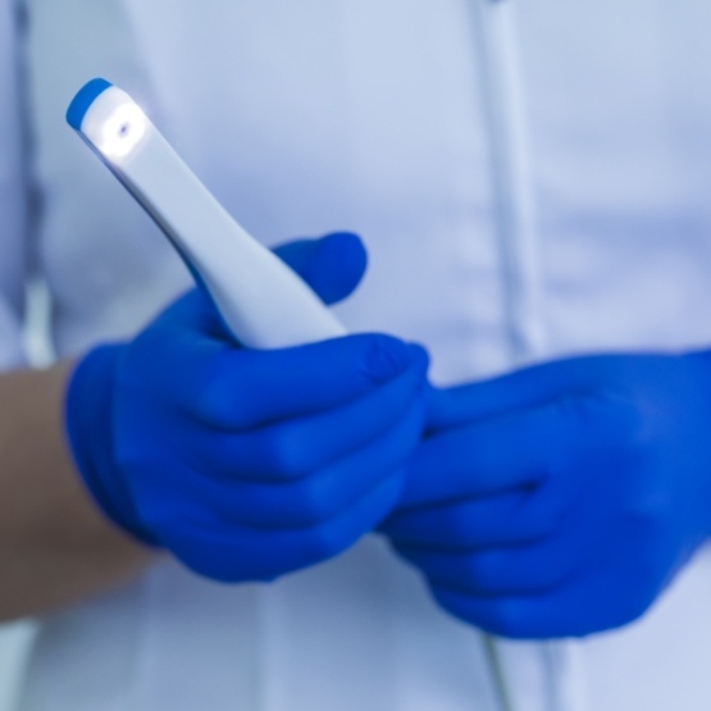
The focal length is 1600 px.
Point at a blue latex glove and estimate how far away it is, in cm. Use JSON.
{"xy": [249, 432], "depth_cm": 57.0}
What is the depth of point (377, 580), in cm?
66.0
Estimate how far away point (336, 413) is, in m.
0.574
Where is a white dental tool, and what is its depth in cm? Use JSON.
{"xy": [200, 226], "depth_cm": 52.0}
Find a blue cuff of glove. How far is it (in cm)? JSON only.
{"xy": [98, 437], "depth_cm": 61.9}
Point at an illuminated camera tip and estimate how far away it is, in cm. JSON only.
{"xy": [122, 131], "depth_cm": 49.5}
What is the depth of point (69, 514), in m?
0.630
